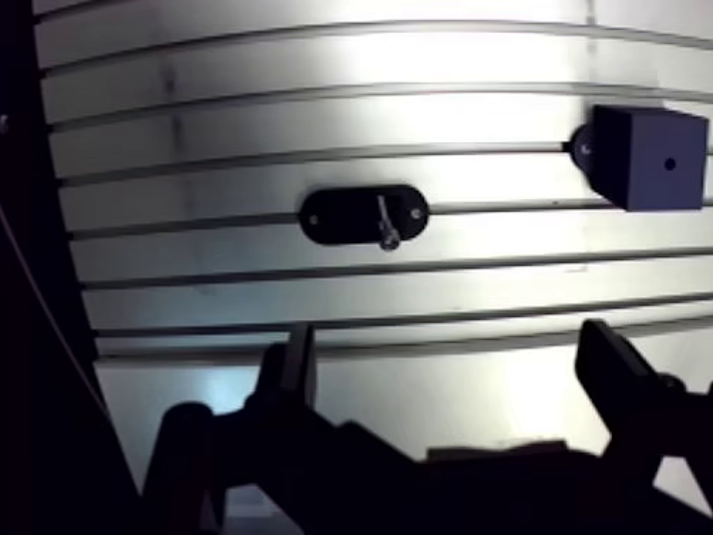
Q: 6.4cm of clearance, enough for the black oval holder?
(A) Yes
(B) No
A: A
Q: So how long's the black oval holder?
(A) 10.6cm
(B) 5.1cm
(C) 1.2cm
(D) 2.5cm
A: A
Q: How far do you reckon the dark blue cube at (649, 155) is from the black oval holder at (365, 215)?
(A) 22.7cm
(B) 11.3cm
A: A
